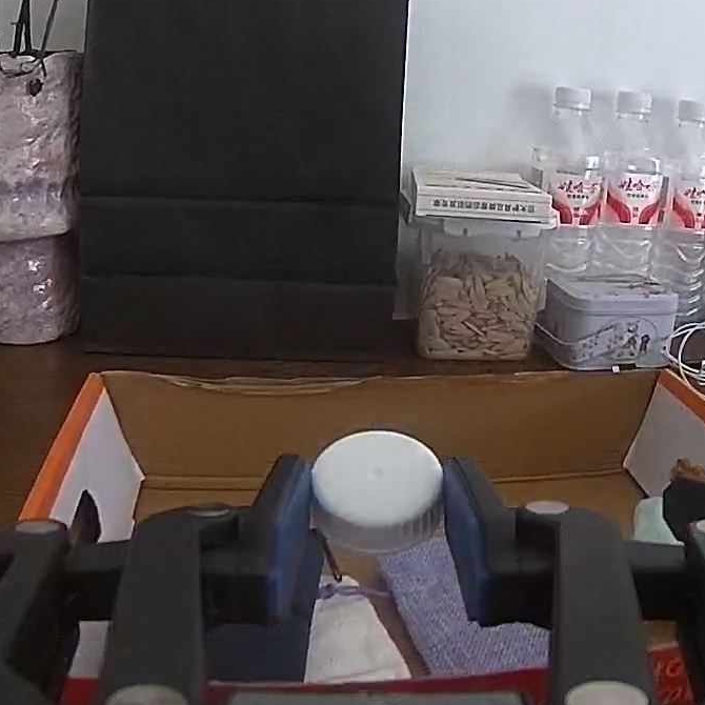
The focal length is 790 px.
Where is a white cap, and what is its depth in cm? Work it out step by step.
Location: (377, 476)
Edge pixels: (377, 430), (377, 557)
Span in pixels = 557 - 430 = 127 px
Actual span ~ 2.2 cm
Depth = focal length * actual span / span in pixels = 790 * 2.2 / 127 = 13.7 cm
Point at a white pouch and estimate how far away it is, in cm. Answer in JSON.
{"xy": [354, 639], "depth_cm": 30.4}
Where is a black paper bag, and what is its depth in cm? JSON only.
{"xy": [245, 139], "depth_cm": 59.0}
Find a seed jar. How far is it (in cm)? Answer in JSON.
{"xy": [480, 286], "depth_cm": 62.8}
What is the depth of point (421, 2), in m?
0.676
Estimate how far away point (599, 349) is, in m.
0.633
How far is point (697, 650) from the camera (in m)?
0.082
